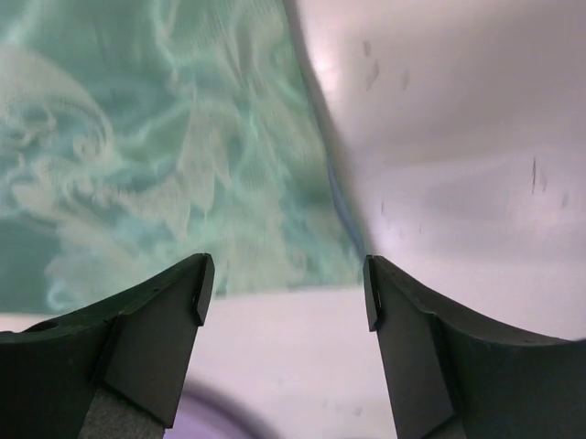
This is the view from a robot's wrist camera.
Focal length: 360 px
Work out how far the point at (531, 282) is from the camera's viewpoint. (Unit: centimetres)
18.2cm
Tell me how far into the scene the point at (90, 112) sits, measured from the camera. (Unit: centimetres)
21.3cm
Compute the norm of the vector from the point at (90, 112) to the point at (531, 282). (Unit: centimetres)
26.4cm
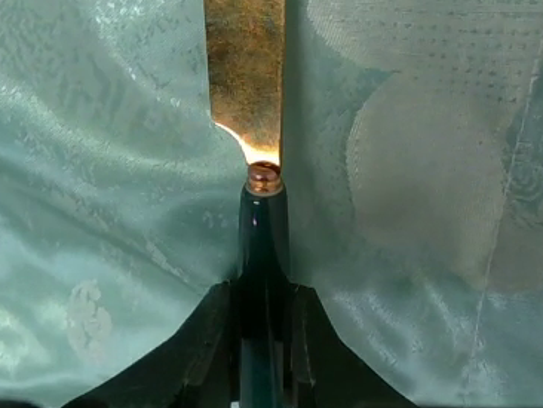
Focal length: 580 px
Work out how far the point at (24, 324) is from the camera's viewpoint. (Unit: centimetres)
18.2cm
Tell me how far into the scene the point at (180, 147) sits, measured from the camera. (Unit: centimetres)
13.4cm
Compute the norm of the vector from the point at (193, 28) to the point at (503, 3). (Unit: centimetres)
5.9cm
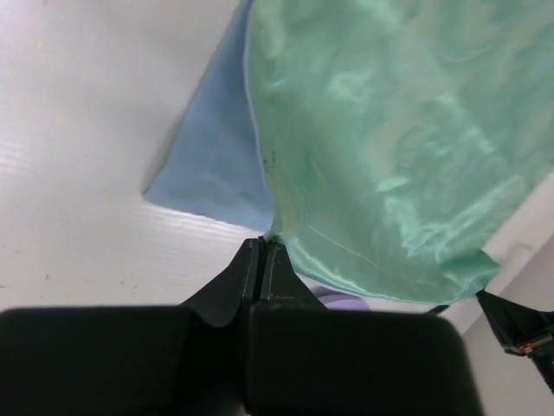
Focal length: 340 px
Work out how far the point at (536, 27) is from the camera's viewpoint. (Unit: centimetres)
33.2cm
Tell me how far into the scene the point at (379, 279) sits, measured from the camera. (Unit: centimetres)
40.0cm
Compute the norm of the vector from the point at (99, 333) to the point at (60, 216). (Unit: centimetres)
22.4cm
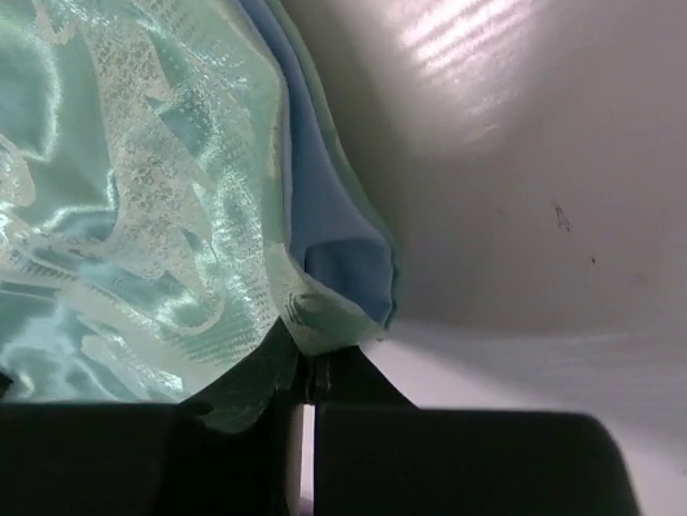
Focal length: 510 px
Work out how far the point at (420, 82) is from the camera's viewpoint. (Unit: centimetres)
8.6cm
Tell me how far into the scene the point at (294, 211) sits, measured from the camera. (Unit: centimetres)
11.5cm
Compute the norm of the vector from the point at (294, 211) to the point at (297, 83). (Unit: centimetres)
2.9cm
